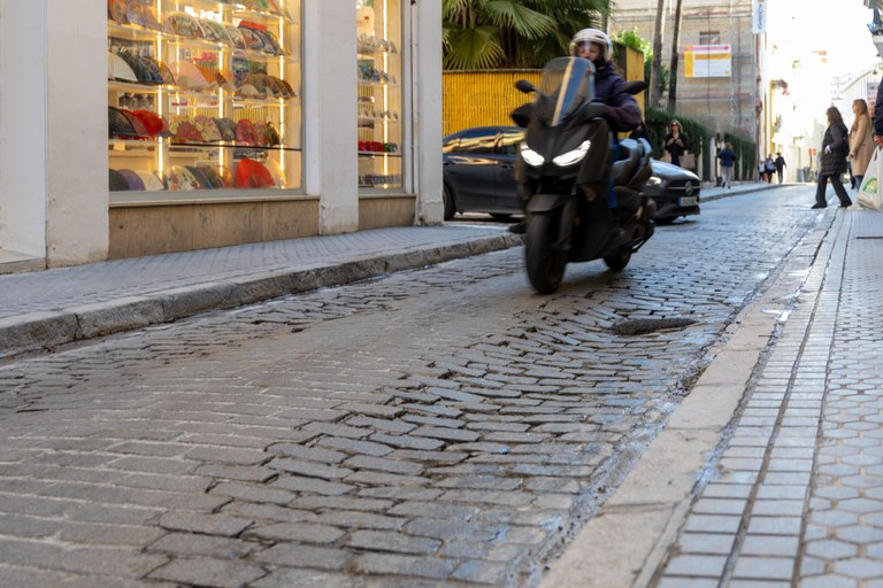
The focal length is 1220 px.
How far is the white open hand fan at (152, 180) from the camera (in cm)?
1171.9
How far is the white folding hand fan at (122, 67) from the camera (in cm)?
1126.6
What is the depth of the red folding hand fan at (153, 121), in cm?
1189.8
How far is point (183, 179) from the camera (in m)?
12.219
